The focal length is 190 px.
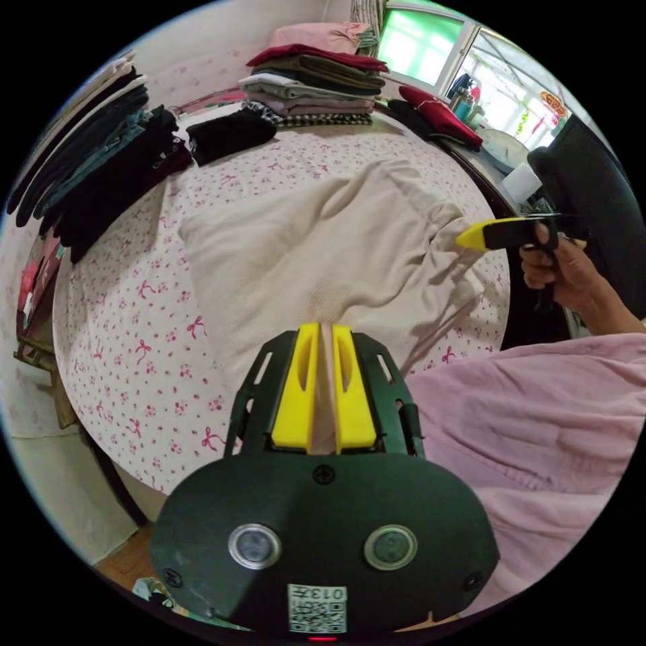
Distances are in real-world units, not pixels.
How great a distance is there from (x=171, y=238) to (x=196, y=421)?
29.5 centimetres

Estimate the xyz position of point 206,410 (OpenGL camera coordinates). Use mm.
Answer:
(-147, -100, -194)

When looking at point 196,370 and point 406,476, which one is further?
point 196,370

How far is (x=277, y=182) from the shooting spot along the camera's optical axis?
292 mm

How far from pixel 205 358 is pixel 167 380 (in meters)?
0.068

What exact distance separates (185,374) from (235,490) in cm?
22.3

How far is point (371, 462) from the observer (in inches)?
1.91

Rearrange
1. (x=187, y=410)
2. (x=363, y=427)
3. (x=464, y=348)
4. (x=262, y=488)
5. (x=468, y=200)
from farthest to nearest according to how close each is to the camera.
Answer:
1. (x=468, y=200)
2. (x=464, y=348)
3. (x=187, y=410)
4. (x=363, y=427)
5. (x=262, y=488)

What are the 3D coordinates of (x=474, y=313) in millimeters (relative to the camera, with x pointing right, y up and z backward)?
(261, 28, -273)

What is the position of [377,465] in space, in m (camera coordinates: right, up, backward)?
(0.015, -0.041, -0.048)

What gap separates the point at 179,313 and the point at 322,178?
35.0cm

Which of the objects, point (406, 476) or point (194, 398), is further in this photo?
point (194, 398)

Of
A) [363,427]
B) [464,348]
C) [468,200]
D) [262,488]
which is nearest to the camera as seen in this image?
[262,488]

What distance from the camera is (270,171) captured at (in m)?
0.298

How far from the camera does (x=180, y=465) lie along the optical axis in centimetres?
16.8

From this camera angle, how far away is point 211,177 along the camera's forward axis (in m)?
0.282

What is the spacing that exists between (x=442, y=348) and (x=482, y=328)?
11.4cm

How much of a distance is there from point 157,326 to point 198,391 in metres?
0.116

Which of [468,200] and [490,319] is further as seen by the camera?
[468,200]

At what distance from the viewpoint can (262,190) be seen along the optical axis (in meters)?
0.282

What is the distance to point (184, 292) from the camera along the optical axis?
0.731 feet

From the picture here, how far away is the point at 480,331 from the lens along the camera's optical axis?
0.268m

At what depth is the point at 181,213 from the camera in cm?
25.3
